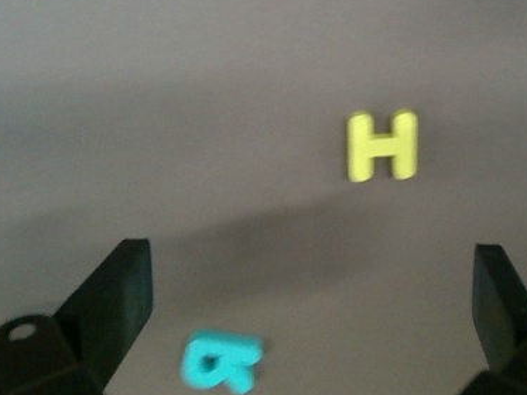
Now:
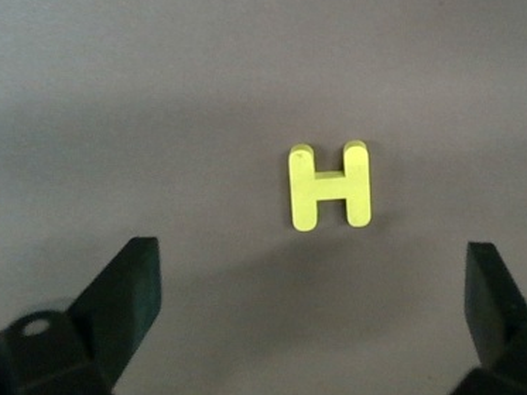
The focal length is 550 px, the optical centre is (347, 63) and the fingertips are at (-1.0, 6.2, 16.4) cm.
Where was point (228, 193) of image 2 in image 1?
[295, 150]
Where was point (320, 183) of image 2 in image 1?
[373, 143]
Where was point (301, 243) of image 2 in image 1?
[355, 192]
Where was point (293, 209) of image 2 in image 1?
[349, 164]
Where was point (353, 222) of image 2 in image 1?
[401, 175]
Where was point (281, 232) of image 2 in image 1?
[338, 182]
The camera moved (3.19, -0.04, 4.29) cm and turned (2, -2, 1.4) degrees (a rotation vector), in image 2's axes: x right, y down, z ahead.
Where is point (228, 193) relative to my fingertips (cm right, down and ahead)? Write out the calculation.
In image 1: (295, 150)
Lens distortion: small
Without the rotation = (295, 150) rotated by (-2, 2, -1.4) degrees = (316, 171)
Disparity in x = 316 - 228 = 88 px
Pixels from centre = 316 - 347 = -31 px
Depth = (focal length * move right - pixels from centre * move ahead) / disparity = (550 * 3.19 - (-31) * 4.29) / 88 = (1754.5 - (-132.99)) / 88 = 1887.49 / 88 = 21.4 cm
Right of the camera = (x - centre x) * depth / focal length = (228 - 347) * 21.4 / 550 = -4.6 cm
Down from the camera = (y - centre y) * depth / focal length = (193 - 63) * 21.4 / 550 = 5.1 cm
From the fingertips = (right, down, depth) - fingertips = (-4.6, 5.1, 21.4) - (-1.0, 6.2, 16.4) = (-3.6, -1.1, 5.0) cm
If I closed now, would that point be between the fingertips? no
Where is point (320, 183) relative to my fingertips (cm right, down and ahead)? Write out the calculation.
In image 1: (373, 143)
Lens distortion: small
Without the rotation = (373, 143) rotated by (-2, 2, -1.4) degrees = (395, 162)
Disparity in x = 395 - 320 = 75 px
Pixels from centre = 395 - 347 = 48 px
Depth = (focal length * move right - pixels from centre * move ahead) / disparity = (550 * 3.19 - 48 * 4.29) / 75 = (1754.5 - 205.92) / 75 = 1548.58 / 75 = 20.6 cm
Right of the camera = (x - centre x) * depth / focal length = (320 - 347) * 20.6 / 550 = -1.0 cm
Down from the camera = (y - centre y) * depth / focal length = (183 - 63) * 20.6 / 550 = 4.5 cm
From the fingertips = (right, down, depth) - fingertips = (-1.0, 4.5, 20.6) - (-1.0, 6.2, 16.4) = (0.0, -1.7, 4.2) cm
If I closed now, would that point be between the fingertips? no
